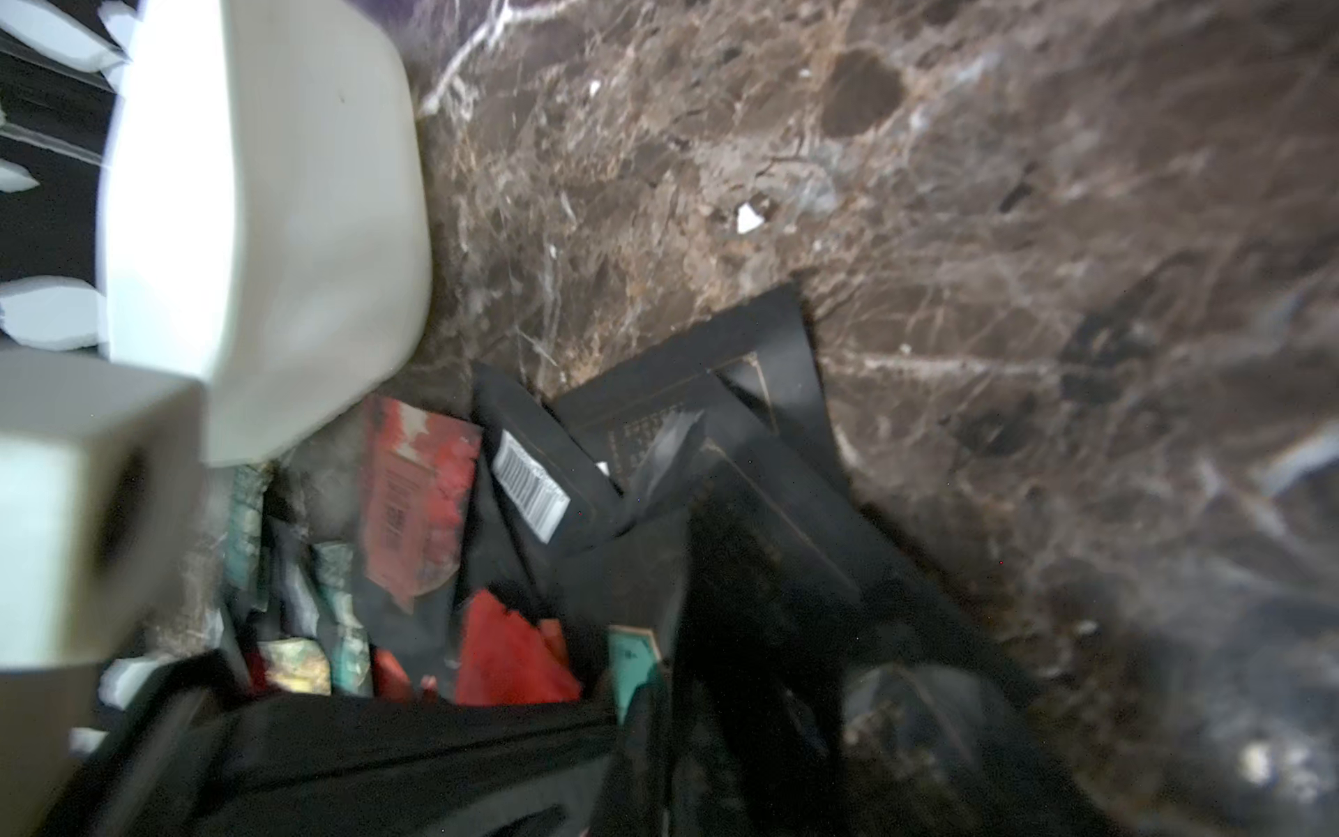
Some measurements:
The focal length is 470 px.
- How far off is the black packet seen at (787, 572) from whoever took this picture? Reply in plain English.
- 3.9 inches.
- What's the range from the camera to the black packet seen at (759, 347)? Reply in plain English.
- 4.1 inches from the camera.
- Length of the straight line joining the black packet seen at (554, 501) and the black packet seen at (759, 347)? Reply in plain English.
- It comes to 2.8 inches.
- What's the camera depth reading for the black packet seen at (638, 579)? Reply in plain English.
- 4.7 inches, roughly.
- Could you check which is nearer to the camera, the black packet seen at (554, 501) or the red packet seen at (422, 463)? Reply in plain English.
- Pretty sure it's the black packet.
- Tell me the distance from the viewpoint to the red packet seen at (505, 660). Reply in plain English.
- About 5.4 inches.
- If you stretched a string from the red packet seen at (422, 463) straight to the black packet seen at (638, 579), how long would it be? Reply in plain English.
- About 3.8 inches.
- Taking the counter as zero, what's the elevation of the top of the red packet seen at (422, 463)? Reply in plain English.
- Its top is 0.6 inches up.
